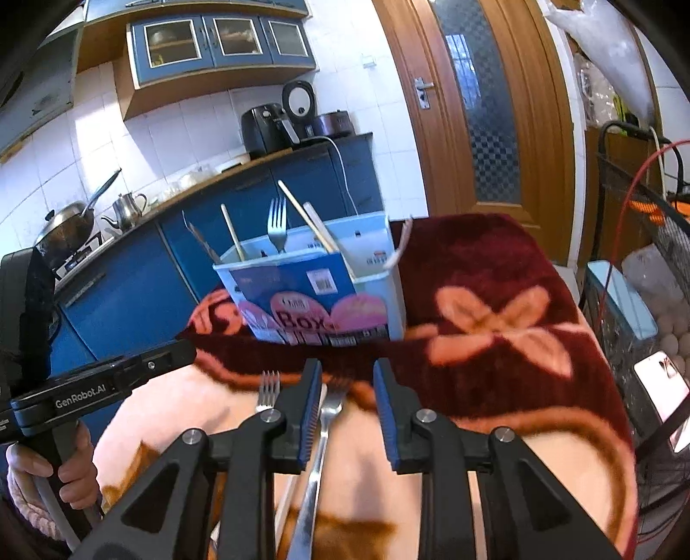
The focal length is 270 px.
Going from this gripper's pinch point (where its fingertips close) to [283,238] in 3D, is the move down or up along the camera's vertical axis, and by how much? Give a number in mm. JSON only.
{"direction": "up", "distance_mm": 105}

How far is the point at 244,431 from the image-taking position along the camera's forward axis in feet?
0.224

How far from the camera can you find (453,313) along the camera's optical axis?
28.1 cm

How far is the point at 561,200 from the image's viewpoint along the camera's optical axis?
93.9 cm

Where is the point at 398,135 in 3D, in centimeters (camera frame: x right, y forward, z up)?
(29.4, 125.6, 92.1)

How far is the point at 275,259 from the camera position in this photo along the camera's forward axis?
8.80 inches

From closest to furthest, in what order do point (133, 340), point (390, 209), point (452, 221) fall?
point (452, 221) → point (133, 340) → point (390, 209)

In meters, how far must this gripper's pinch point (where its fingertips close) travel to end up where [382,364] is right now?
0.022

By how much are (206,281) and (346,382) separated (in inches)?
27.84

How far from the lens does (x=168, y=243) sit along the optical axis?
63.5 cm

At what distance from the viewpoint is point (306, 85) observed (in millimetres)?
1197

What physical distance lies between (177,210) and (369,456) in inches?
30.98

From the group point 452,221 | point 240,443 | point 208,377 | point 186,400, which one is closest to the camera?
point 240,443

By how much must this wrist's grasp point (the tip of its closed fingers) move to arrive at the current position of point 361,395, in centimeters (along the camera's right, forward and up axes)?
(1.2, 8.4, -4.5)

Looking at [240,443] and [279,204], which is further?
[279,204]

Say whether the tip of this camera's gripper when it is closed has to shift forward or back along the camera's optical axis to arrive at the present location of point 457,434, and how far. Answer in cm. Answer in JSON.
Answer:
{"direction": "back", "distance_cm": 6.2}

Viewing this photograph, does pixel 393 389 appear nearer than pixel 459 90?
Yes

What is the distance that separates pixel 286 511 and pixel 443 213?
1527 mm

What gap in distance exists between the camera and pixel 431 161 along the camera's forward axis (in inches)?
48.57

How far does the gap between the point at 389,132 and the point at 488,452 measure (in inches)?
62.10

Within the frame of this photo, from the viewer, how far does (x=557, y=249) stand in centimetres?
109.3

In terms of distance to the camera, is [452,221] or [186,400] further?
[452,221]

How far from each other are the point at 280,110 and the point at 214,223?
74.8cm

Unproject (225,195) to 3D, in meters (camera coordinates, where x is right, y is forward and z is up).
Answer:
(-0.393, 0.757, 0.340)

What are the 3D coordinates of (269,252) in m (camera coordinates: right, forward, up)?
(-0.091, 0.304, 0.056)

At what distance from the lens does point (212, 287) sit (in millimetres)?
781

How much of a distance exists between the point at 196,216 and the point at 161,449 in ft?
2.270
